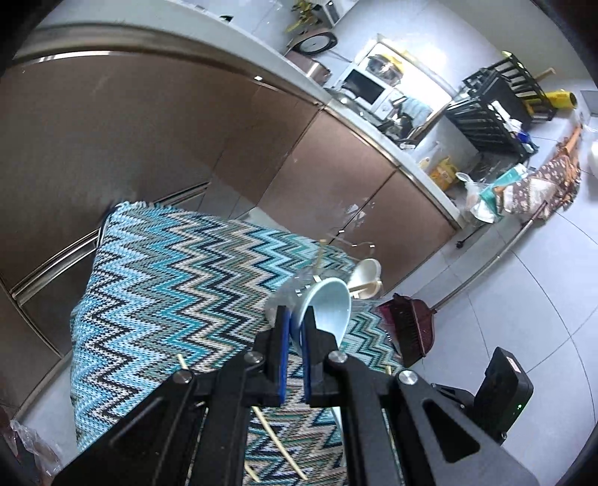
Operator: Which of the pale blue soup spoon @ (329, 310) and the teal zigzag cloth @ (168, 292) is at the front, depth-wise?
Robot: pale blue soup spoon
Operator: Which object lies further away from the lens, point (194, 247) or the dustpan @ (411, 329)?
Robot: dustpan @ (411, 329)
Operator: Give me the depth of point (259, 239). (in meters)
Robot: 0.463
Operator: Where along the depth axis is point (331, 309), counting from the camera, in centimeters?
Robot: 12.9
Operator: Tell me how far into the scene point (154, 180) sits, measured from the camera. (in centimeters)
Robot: 37.1
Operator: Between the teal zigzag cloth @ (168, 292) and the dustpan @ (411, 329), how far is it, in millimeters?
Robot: 877
